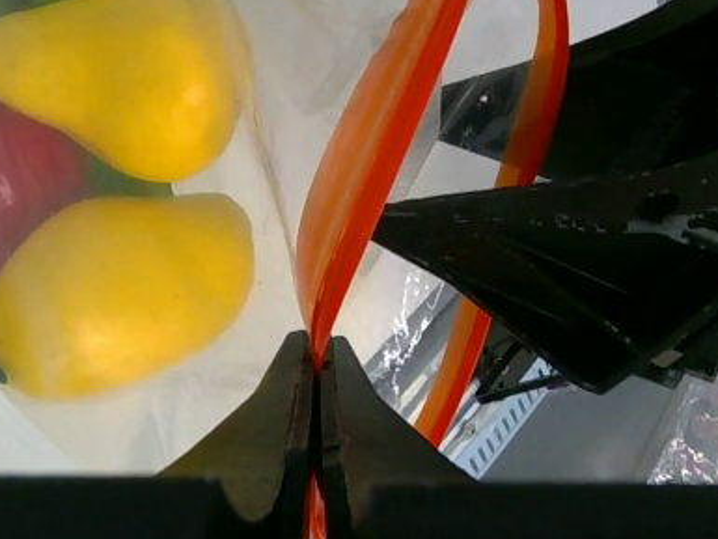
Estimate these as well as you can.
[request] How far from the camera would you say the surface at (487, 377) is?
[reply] The camera is 549 mm from the surface at (487, 377).
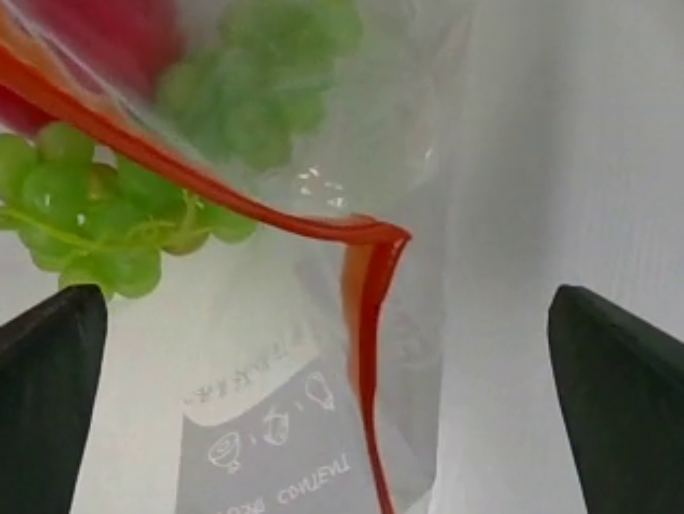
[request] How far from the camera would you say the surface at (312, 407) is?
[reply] The camera is 334 mm from the surface at (312, 407).
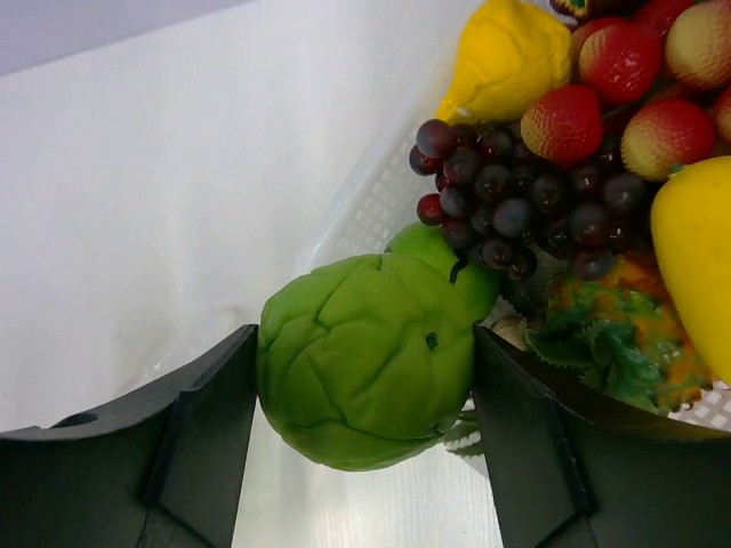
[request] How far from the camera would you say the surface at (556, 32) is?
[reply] The camera is 233 mm from the surface at (556, 32).
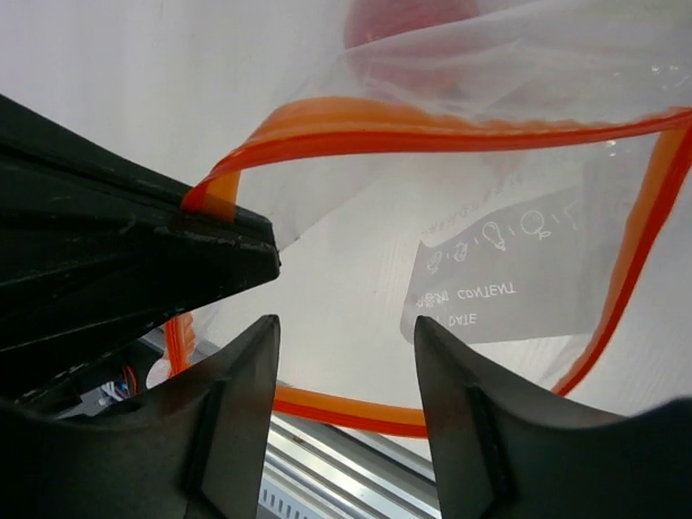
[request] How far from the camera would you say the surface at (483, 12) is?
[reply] The camera is 266 mm from the surface at (483, 12).
